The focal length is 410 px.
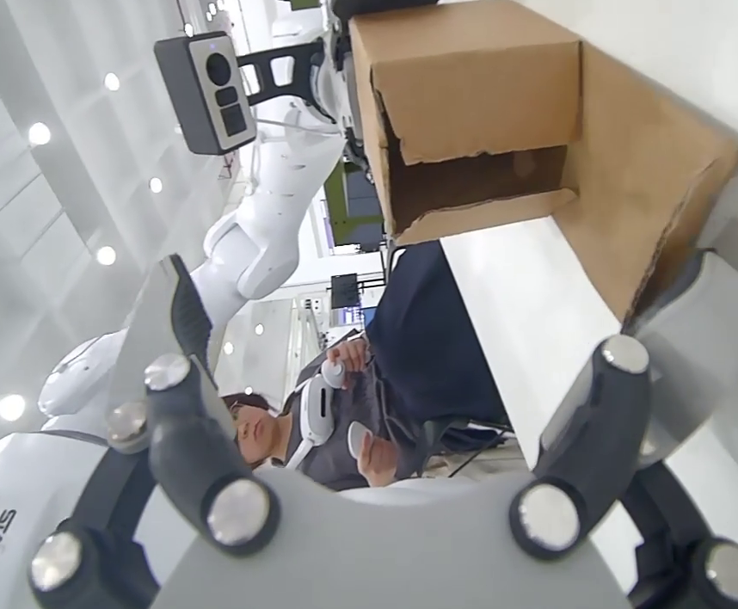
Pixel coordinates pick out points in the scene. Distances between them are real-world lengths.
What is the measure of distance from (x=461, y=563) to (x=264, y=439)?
3.782ft

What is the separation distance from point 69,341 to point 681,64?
565.0 cm

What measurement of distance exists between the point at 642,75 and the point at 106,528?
163mm

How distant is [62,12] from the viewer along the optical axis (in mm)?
4409

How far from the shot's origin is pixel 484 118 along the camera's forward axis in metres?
0.131

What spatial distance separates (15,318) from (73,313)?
1.714ft

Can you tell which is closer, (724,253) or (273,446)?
(724,253)

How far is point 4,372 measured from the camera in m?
4.259

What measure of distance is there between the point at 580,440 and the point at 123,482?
0.265ft

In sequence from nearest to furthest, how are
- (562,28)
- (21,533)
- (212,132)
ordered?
(562,28)
(212,132)
(21,533)

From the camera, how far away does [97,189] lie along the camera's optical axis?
16.459 ft

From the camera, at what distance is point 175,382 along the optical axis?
8.4 centimetres

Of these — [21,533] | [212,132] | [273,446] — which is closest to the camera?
[212,132]

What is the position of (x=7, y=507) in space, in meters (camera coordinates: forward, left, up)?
(0.408, 0.329, -0.183)

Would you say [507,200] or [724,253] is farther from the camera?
[507,200]

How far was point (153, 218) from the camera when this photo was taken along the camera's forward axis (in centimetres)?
606.5

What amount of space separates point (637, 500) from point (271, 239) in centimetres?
53.0

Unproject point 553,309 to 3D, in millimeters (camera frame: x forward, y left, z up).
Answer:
(208, -94, -4)

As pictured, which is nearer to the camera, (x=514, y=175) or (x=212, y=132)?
(x=514, y=175)

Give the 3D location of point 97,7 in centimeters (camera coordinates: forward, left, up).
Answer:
(484.4, 357.3, 378.9)

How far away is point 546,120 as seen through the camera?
134 millimetres

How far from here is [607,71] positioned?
0.111 m

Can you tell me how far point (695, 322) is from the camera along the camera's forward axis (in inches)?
2.82
